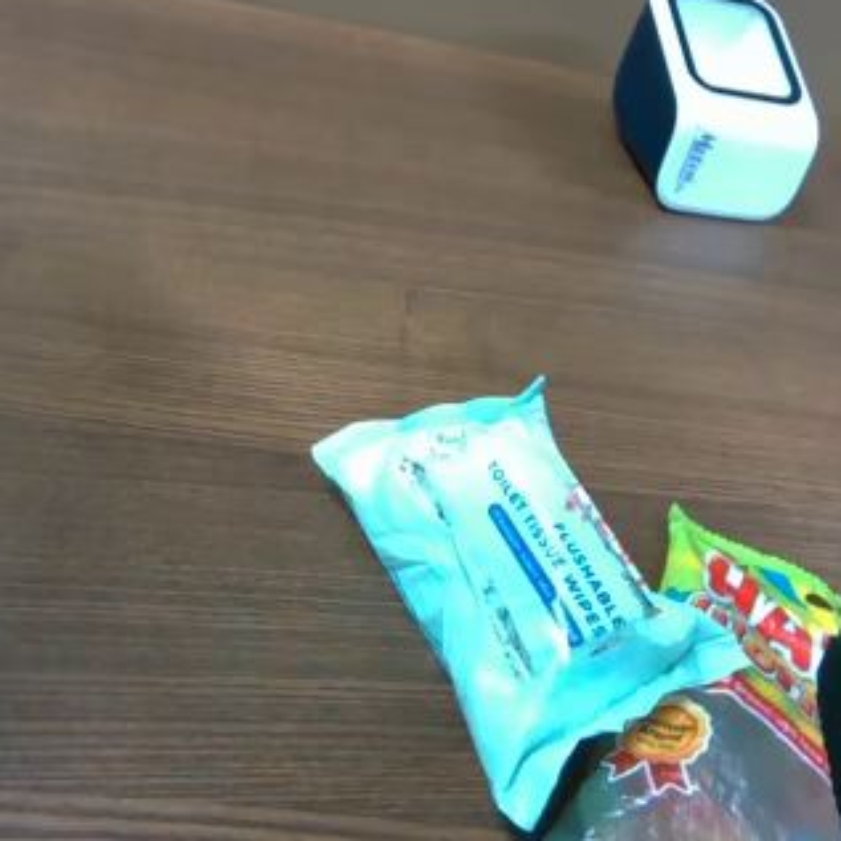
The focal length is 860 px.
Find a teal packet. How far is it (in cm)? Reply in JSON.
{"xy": [569, 646], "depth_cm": 22.0}
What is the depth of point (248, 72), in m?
0.50
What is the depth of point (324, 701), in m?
0.24
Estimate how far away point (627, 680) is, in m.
0.22
